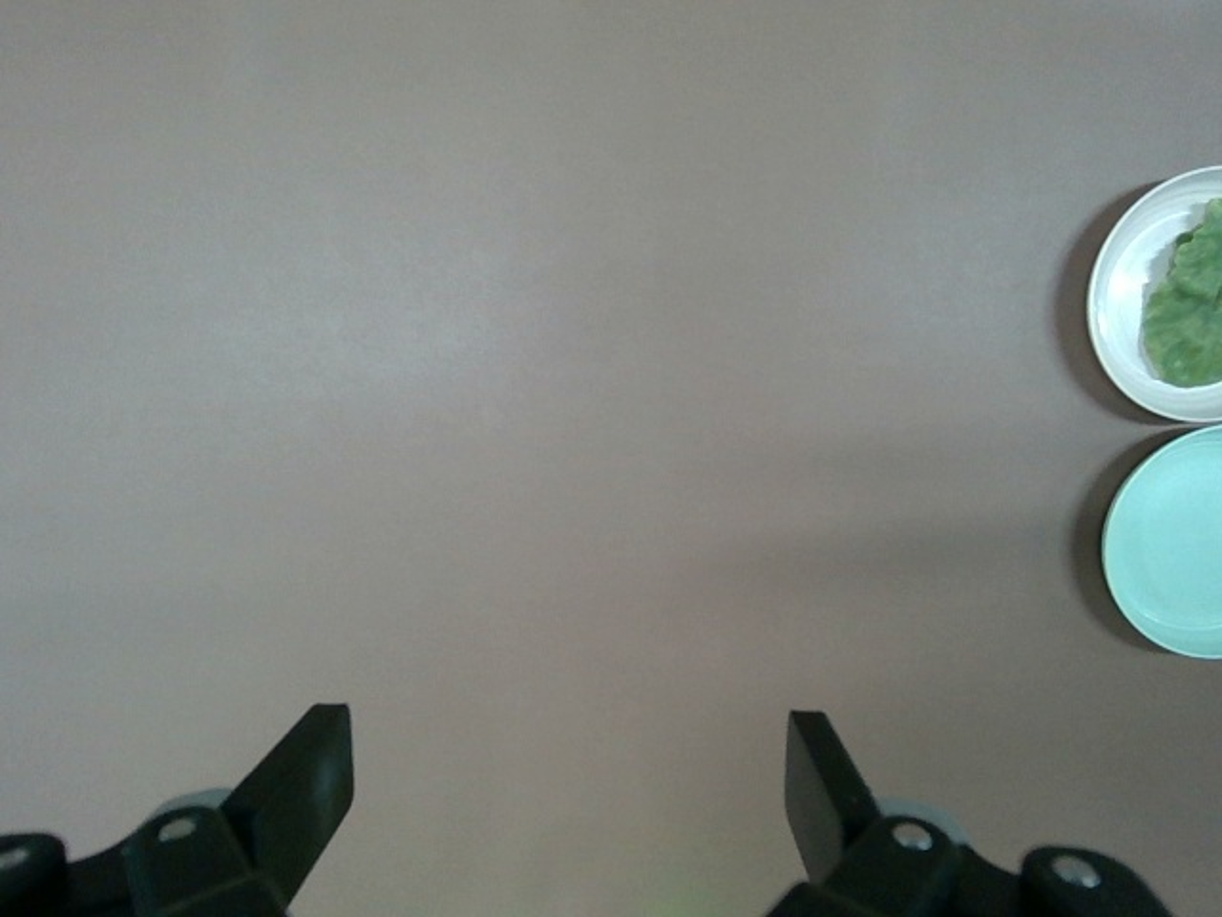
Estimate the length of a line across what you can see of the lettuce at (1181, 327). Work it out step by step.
Actual span ≈ 12.1 cm
Opposite edges: (1181, 235), (1181, 386)
Span in pixels = 386 - 235 = 151 px
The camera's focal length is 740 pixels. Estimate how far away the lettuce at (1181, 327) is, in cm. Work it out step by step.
Distance from the camera = focal length * actual span / span in pixels = 740 * 12.1 / 151 = 59.3 cm
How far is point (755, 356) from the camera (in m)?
0.614
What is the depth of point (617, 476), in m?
0.628
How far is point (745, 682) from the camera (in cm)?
64.9
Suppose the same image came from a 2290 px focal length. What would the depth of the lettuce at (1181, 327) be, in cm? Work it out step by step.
Distance from the camera = focal length * actual span / span in pixels = 2290 * 12.1 / 151 = 183.5 cm
